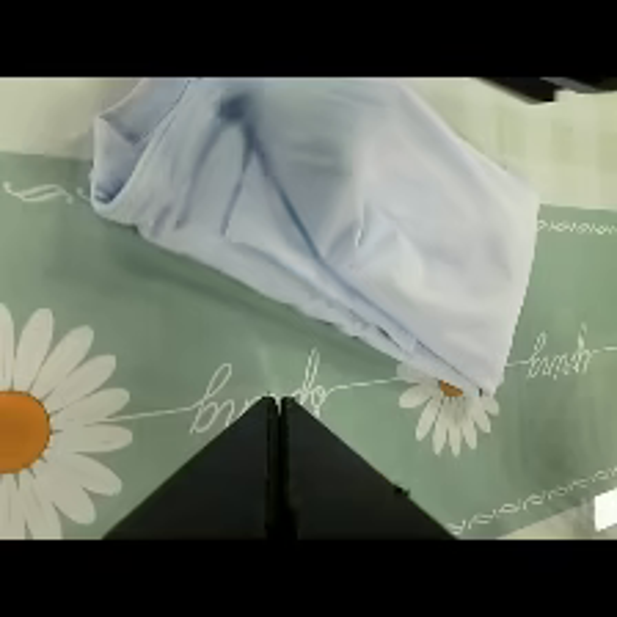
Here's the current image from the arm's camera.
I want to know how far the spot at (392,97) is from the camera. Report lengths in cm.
about 47.4 cm
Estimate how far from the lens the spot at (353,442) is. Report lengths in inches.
about 16.7 in
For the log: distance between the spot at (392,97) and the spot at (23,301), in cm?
about 29.8 cm
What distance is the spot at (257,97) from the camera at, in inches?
about 15.8 in
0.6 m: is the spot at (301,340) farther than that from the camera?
nope
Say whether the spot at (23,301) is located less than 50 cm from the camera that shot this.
yep
